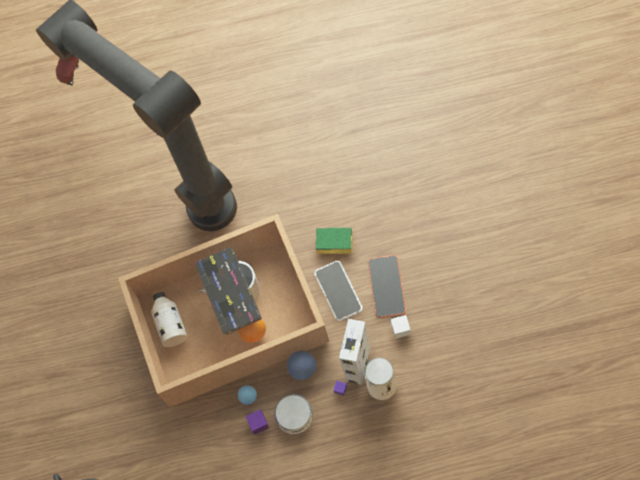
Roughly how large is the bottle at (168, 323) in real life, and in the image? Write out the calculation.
Physical span ≈ 13.1 cm
Opposite edges: (158, 293), (176, 344)
Apparent span = √((176 − 158)² + (344 − 293)²) = 54 px
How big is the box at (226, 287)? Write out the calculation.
Physical span ≈ 18.0 cm
Opposite edges: (213, 255), (243, 327)
Apparent span = √((243 − 213)² + (327 − 255)²) = 78 px
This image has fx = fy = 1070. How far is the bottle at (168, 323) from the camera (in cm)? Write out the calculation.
Distance = focal length × physical span / apparent span = 1070 × 13.1 / 54 = 259.6 cm
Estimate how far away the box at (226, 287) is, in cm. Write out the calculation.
Distance = focal length × physical span / apparent span = 1070 × 18.0 / 78 = 246.9 cm
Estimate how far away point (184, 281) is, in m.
2.596
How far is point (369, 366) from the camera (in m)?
2.340
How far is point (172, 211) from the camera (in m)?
2.679
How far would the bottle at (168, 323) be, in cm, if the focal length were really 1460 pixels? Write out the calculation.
Distance = focal length × physical span / apparent span = 1460 × 13.1 / 54 = 354.2 cm
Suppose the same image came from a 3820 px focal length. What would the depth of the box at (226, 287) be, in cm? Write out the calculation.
Distance = focal length × physical span / apparent span = 3820 × 18.0 / 78 = 881.5 cm
